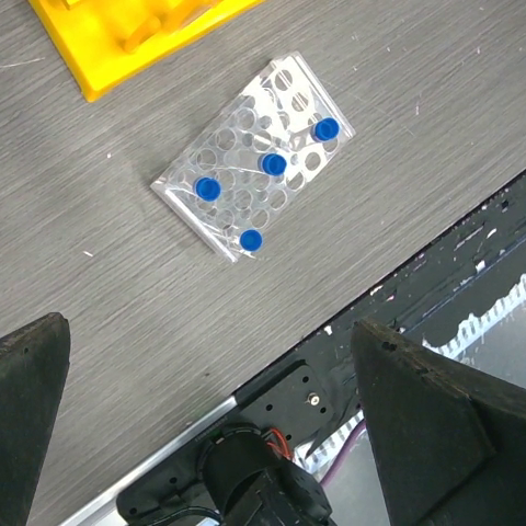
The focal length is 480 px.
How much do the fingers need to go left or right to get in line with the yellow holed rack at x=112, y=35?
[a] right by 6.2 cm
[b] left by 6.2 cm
[b] left by 6.2 cm
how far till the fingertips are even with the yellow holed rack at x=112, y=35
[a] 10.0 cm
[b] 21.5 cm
[b] 21.5 cm
